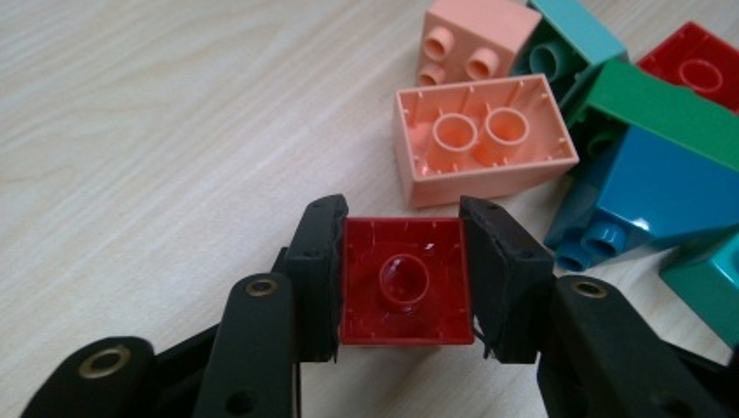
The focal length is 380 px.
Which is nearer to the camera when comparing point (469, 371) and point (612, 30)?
point (469, 371)

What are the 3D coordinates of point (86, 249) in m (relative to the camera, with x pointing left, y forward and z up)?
(0.093, 0.123, -0.013)

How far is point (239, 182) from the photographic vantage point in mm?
131

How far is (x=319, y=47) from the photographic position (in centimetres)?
15.5

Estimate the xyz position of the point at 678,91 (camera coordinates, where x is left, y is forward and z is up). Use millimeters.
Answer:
(-88, 107, 34)

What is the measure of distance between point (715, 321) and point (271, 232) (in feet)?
0.45

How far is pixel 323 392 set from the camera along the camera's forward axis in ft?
0.35

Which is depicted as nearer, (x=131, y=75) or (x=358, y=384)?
(x=358, y=384)

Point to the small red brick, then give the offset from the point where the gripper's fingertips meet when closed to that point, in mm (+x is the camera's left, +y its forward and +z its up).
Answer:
[401, 281], offset (2, -22, -10)

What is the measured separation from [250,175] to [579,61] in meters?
0.12

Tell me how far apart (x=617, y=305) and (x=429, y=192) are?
47 mm

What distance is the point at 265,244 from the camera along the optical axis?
0.12 meters

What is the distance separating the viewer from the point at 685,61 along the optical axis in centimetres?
12.3

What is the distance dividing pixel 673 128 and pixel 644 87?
0.047 ft

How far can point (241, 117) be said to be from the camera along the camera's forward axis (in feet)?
0.47

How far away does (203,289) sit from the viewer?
117 millimetres

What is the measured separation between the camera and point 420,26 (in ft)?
0.52

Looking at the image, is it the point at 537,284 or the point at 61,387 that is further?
the point at 537,284
